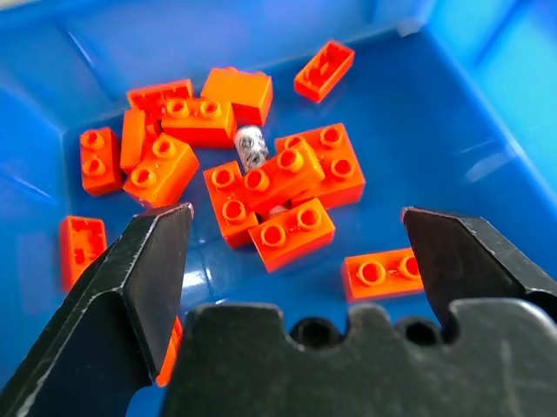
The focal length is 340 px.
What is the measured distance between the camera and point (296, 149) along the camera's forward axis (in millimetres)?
129

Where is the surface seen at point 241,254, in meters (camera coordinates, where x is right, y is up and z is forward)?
(-0.014, -0.020, 0.148)

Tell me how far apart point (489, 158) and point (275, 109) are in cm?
10.4

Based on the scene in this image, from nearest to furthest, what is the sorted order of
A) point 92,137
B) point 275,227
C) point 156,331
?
point 156,331 → point 275,227 → point 92,137

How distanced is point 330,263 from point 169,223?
0.266ft

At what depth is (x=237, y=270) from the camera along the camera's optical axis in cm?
14.5

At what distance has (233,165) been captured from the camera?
0.475 ft

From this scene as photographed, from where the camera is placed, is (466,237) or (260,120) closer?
(466,237)

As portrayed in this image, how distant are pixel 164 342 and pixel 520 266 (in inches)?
2.81

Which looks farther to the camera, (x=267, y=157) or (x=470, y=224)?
(x=267, y=157)

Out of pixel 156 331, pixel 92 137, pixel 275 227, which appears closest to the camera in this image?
pixel 156 331

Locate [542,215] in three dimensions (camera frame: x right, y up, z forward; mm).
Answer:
(113, -3, 143)

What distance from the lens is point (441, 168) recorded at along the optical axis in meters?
0.157

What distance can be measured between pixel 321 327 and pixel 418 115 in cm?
14.7

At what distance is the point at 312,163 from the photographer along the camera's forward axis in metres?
0.129

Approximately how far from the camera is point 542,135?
143mm

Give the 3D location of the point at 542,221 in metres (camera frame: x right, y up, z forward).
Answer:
(0.112, -0.006, 0.142)

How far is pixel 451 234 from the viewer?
0.078 metres

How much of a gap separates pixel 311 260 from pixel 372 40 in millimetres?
128

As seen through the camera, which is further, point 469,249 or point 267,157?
point 267,157

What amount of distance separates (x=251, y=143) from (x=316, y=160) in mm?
35

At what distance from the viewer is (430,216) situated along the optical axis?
87 mm

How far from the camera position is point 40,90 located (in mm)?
162
